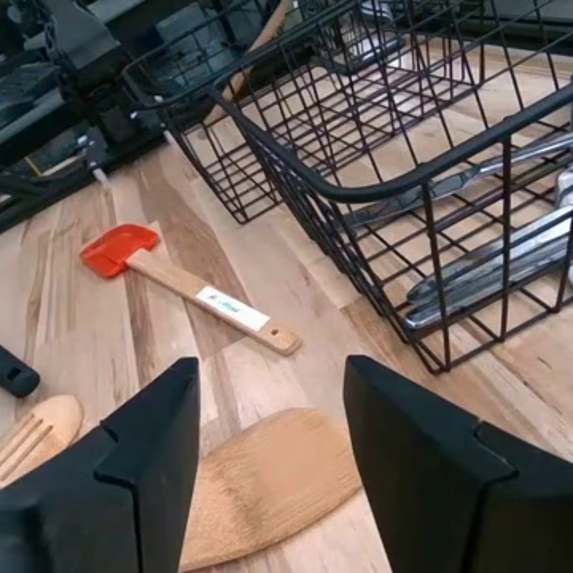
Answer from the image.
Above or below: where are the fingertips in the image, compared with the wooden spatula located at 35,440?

The fingertips appear above the wooden spatula located at 35,440 in the image.

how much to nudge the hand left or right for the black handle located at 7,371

Probably 18.4 centimeters to the left.

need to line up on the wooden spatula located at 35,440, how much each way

The offset is 13.7 centimeters to the left and 14.8 centimeters down.

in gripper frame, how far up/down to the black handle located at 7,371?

The up/down move of the end effector in its own frame that lines it up with the black handle located at 7,371 is 14.0 centimeters down.

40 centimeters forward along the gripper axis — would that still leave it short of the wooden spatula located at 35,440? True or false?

False

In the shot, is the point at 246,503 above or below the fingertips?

In the shot, the point at 246,503 is below the fingertips.

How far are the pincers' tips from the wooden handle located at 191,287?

My estimate: 28.4 centimeters.

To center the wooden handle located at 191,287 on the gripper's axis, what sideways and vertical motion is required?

The alignment correction needed for the wooden handle located at 191,287 in the tool frame is 4.3 centimeters to the left and 8.0 centimeters down.

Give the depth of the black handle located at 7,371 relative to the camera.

Depth: 39.0 centimeters.

